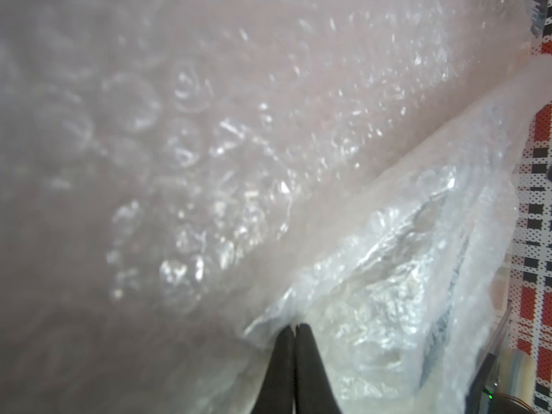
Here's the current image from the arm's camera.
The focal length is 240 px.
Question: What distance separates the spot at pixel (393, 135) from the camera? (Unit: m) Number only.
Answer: 0.113

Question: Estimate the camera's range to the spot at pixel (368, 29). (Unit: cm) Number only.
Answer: 9.8

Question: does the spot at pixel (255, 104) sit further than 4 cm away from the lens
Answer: yes

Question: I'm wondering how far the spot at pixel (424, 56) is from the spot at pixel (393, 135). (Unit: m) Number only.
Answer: 0.055

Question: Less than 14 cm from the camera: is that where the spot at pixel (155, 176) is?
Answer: yes

